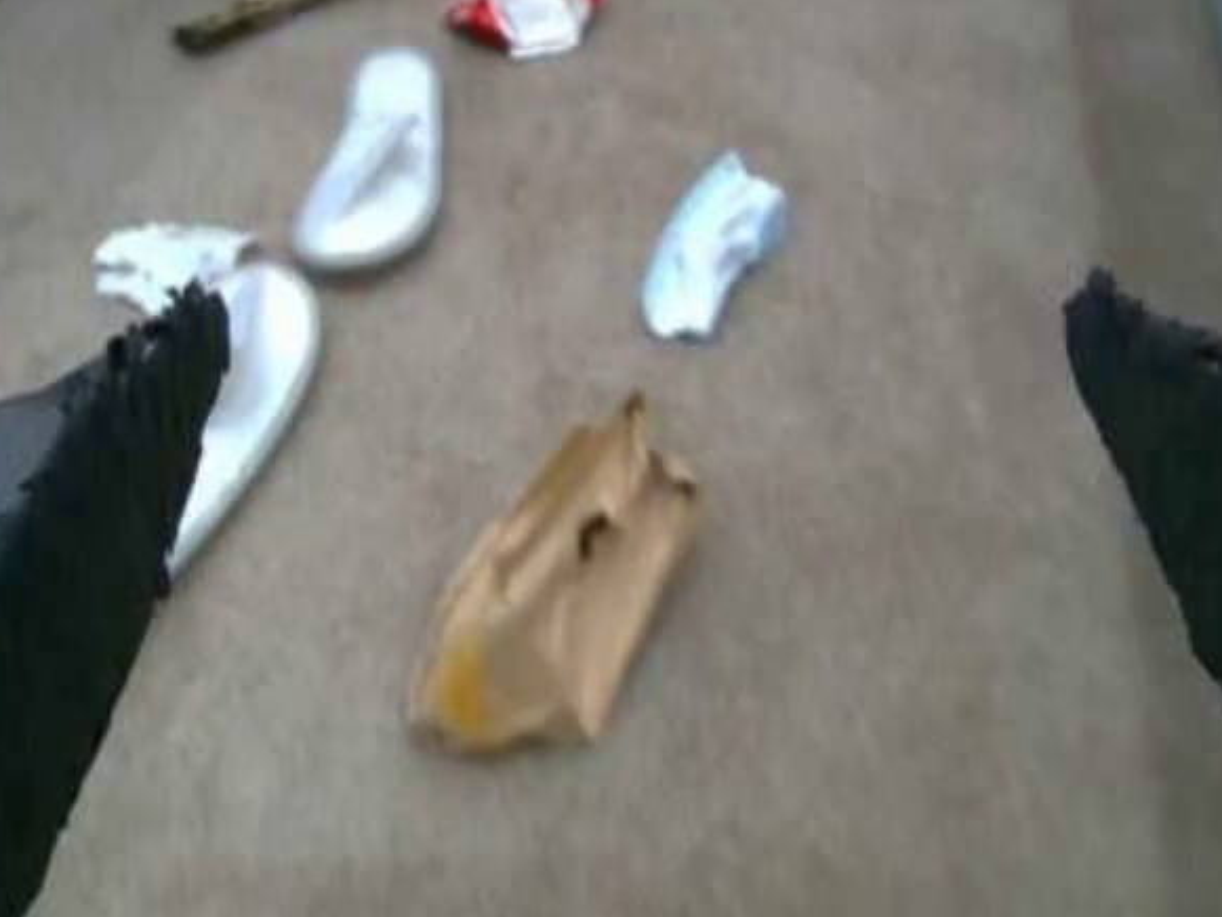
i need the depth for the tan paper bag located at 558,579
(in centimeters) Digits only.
51.9

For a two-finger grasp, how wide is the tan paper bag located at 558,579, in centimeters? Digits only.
9.9

